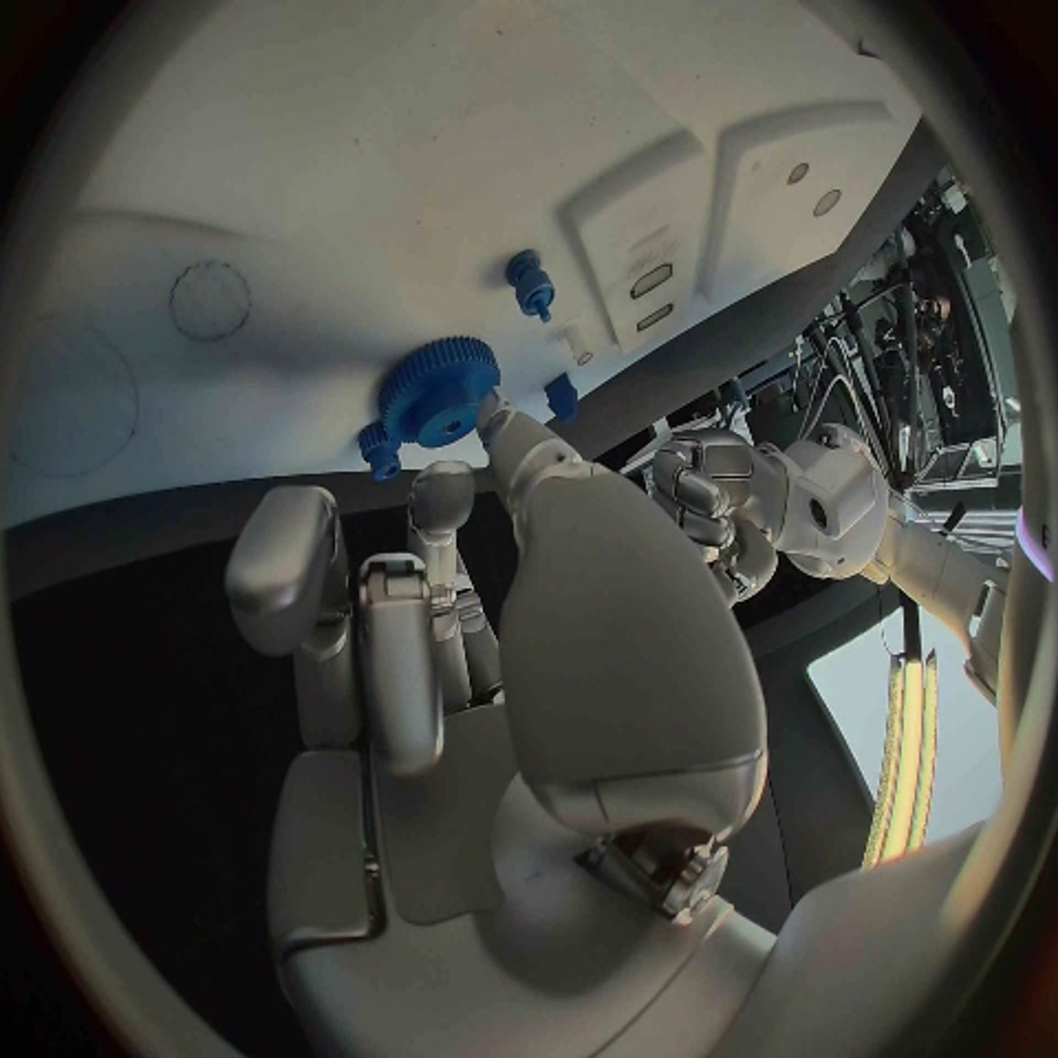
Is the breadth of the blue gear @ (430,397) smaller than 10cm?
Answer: yes
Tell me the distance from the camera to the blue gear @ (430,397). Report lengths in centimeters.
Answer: about 12.3cm
